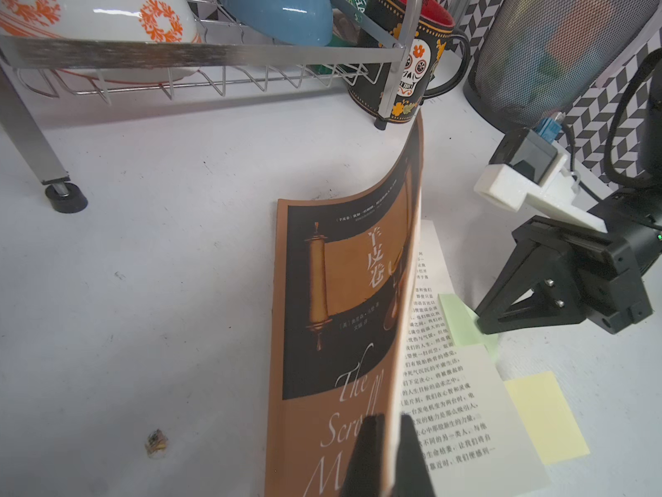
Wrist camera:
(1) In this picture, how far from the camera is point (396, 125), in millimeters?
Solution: Roughly 378 millimeters from the viewpoint.
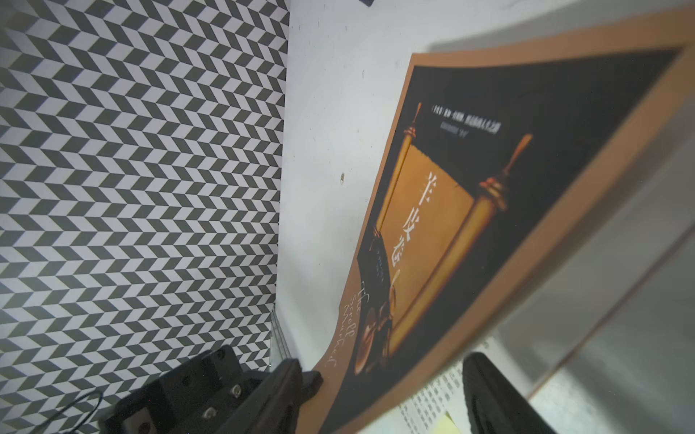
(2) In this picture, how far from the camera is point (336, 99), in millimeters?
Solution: Roughly 275 millimeters from the viewpoint.
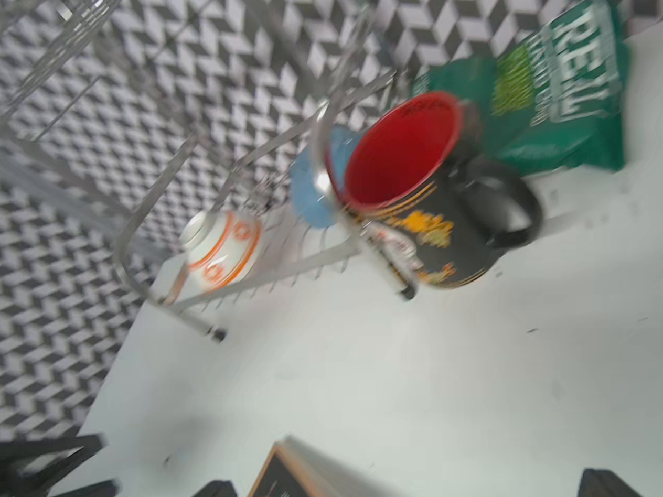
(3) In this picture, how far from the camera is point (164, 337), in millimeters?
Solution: Roughly 580 millimeters from the viewpoint.
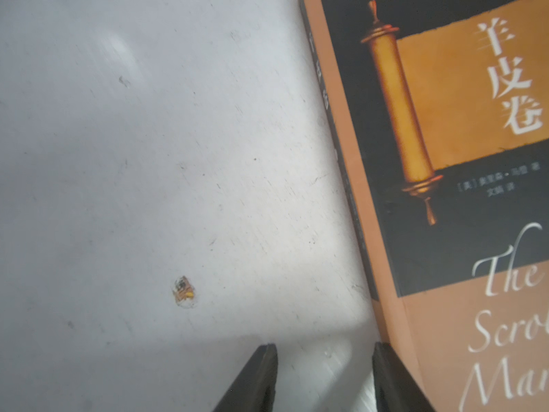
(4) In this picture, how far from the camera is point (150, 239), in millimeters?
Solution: Roughly 107 millimeters from the viewpoint.
